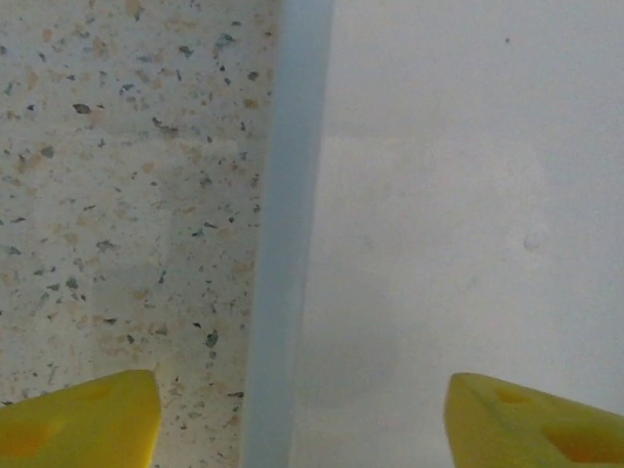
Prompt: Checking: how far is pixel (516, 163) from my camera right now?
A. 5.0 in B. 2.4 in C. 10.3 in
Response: A

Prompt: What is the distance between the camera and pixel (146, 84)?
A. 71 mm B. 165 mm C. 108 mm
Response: C

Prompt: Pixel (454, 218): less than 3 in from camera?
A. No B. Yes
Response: A

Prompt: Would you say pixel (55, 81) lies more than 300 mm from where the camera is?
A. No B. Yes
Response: A

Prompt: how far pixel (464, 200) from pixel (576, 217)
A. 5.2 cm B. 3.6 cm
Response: B

